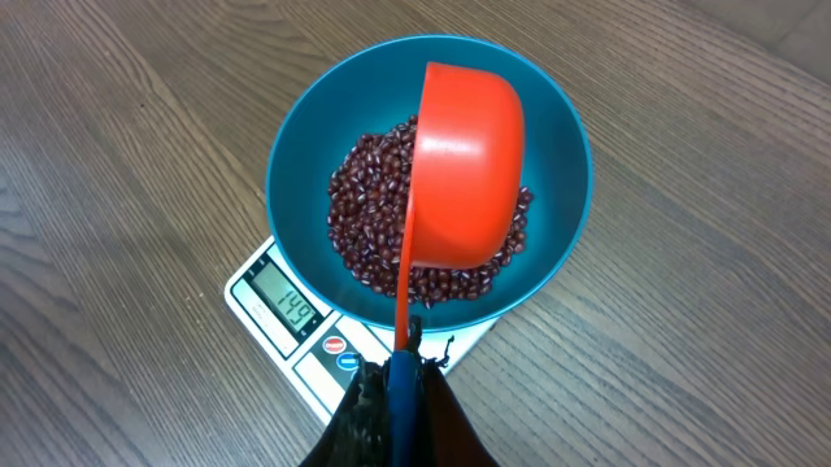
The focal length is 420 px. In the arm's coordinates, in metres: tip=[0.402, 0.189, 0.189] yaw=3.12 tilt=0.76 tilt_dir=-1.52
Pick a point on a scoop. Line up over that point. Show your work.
Scoop: pixel (465, 175)
Spot straight below the gripper: (434, 378)
Error right in the image ≈ 0.016 m
Error up in the image ≈ 0.060 m
Image right, in the arm's axes = (cos(yaw), sin(yaw)) = (cos(3.12), sin(3.12)) = (-1.000, 0.022)
Image up, in the arm's axes = (-sin(yaw), cos(yaw)) = (-0.022, -1.000)
Move = error right * image right + error up * image up = 0.016 * (-1.000, 0.022) + 0.060 * (-0.022, -1.000) = (-0.017, -0.060) m
Target = tip + move = (0.402, 0.189) + (-0.017, -0.060) = (0.385, 0.129) m
Distance to move = sqrt((-0.017)^2 + (-0.060)^2) = 0.062 m
Lined up before the move (within 0.02 m)? 0.062 >= 0.02, so no
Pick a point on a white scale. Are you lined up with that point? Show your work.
White scale: pixel (309, 337)
Spot straight below the gripper: (434, 378)
Error right in the image ≈ -0.082 m
Error up in the image ≈ 0.024 m
Image right, in the arm's axes = (cos(yaw), sin(yaw)) = (cos(3.12), sin(3.12)) = (-1.000, 0.022)
Image up, in the arm's axes = (-sin(yaw), cos(yaw)) = (-0.022, -1.000)
Move = error right * image right + error up * image up = -0.082 * (-1.000, 0.022) + 0.024 * (-0.022, -1.000) = (0.081, -0.026) m
Target = tip + move = (0.402, 0.189) + (0.081, -0.026) = (0.483, 0.163) m
Distance to move = sqrt(0.081^2 + (-0.026)^2) = 0.085 m
Lined up (within 0.02 m)? 0.085 >= 0.02, so no
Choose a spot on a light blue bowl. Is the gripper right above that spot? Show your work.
Light blue bowl: pixel (361, 97)
Spot straight below the gripper: (434, 378)
Error right in the image ≈ -0.042 m
Error up in the image ≈ 0.167 m
Image right, in the arm's axes = (cos(yaw), sin(yaw)) = (cos(3.12), sin(3.12)) = (-1.000, 0.022)
Image up, in the arm's axes = (-sin(yaw), cos(yaw)) = (-0.022, -1.000)
Move = error right * image right + error up * image up = -0.042 * (-1.000, 0.022) + 0.167 * (-0.022, -1.000) = (0.038, -0.168) m
Target = tip + move = (0.402, 0.189) + (0.038, -0.168) = (0.440, 0.021) m
Distance to move = sqrt(0.038^2 + (-0.168)^2) = 0.172 m
Lined up (within 0.02 m)? 0.172 >= 0.02, so no
